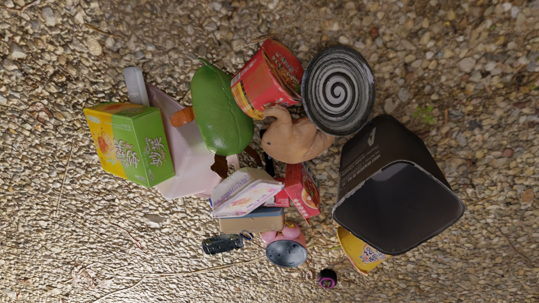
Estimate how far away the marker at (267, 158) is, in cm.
92.9
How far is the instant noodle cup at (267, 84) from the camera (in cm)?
76.8
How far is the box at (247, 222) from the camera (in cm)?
99.2
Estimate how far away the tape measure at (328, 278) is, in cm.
115.3
